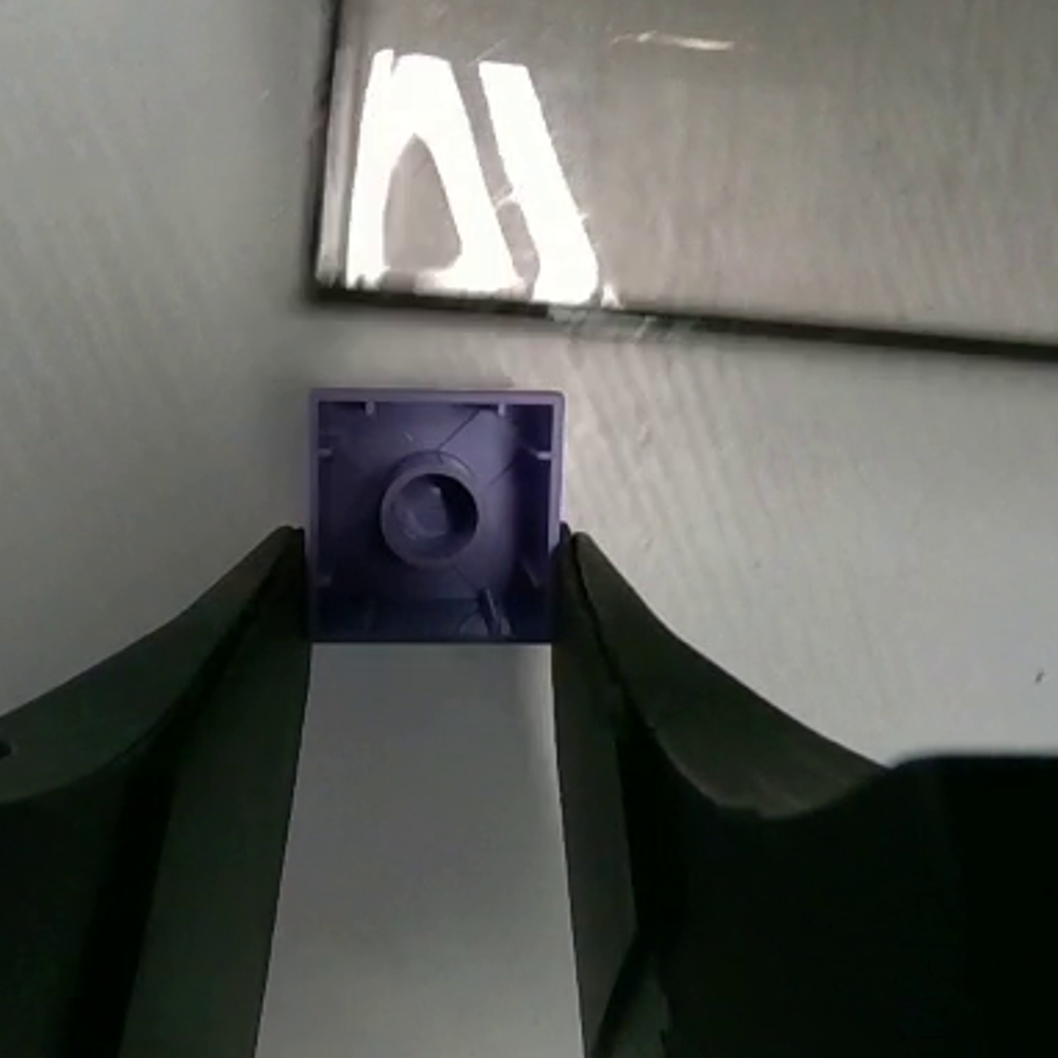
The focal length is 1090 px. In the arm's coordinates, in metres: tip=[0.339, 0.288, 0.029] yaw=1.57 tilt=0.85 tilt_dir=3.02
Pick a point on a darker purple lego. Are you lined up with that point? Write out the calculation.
Darker purple lego: at (433, 533)
Going straight down, the gripper lands at: (434, 558)
Offset right in the image ≈ -0.001 m
Offset up in the image ≈ 0.005 m
Image right, in the arm's axes = (cos(yaw), sin(yaw)) = (cos(1.57), sin(1.57)) = (0.001, 1.000)
Image up, in the arm's axes = (-sin(yaw), cos(yaw)) = (-1.000, 0.001)
Move = offset right * image right + offset up * image up = -0.001 * (0.001, 1.000) + 0.005 * (-1.000, 0.001) = (-0.005, -0.001) m
Goal = tip + move = (0.339, 0.288) + (-0.005, -0.001) = (0.334, 0.287) m
Length of the move = sqrt((-0.005)^2 + (-0.001)^2) = 0.005 m
Lined up (within 0.02 m)? 0.005 < 0.02, so yes
